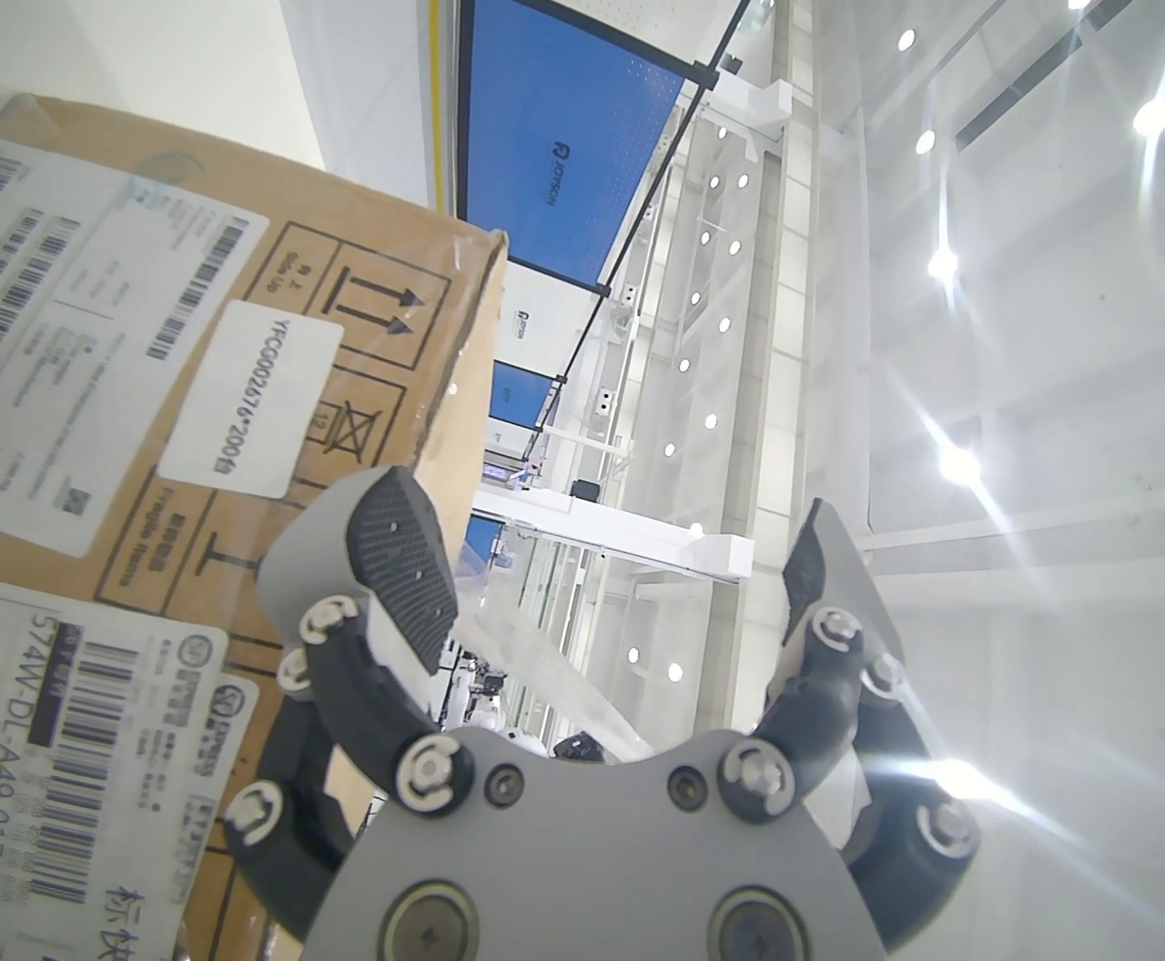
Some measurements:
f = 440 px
Would cropping away the right half of this picture keep the barcode sticker near (x=135, y=709) in view?
Answer: yes
If the arm reached for the image centre instead of the barcode sticker near (x=135, y=709), which way would it be off from the barcode sticker near (x=135, y=709), right or left?
Answer: right
When handing tools across in bottom-to-top image order, which of the white rectangular label near (x=248, y=409) or the barcode sticker near (x=135, y=709) passes over first?
Answer: the barcode sticker
